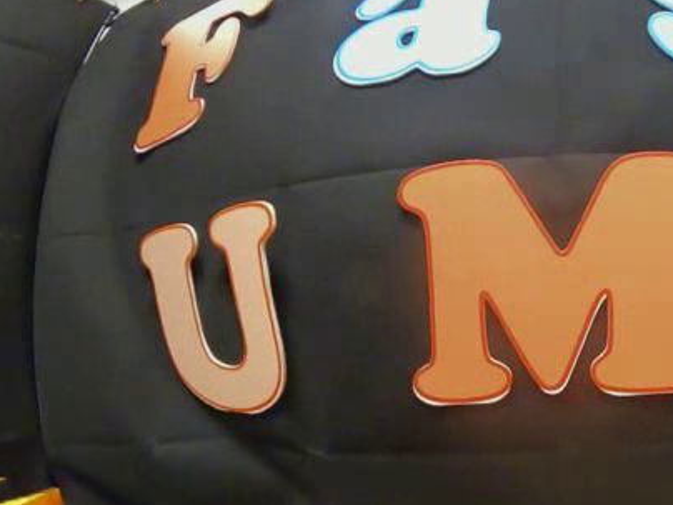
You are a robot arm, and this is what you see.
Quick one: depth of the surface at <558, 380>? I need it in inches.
22.5 in
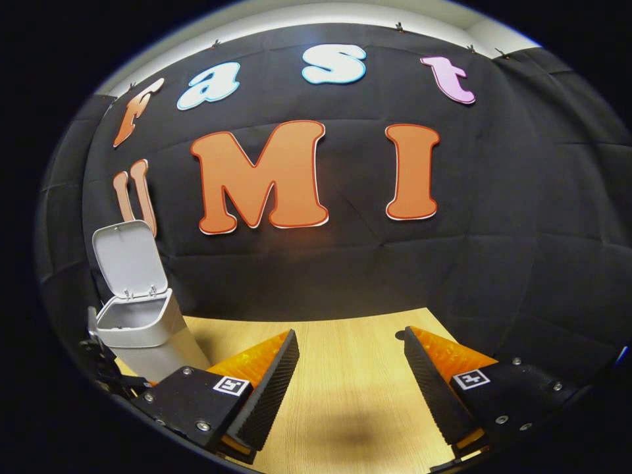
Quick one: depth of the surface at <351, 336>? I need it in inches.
24.2 in
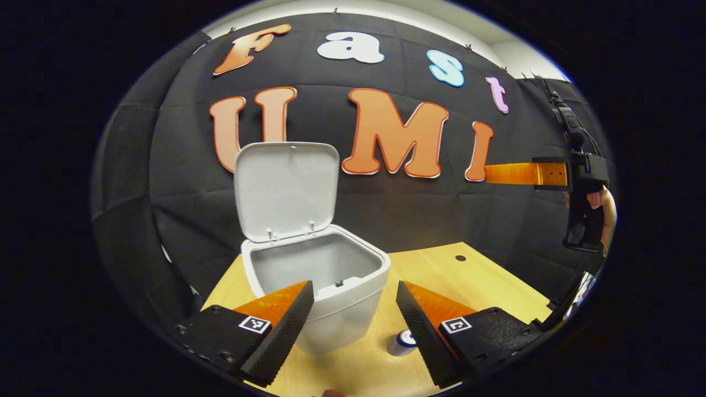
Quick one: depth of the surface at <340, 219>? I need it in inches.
25.6 in
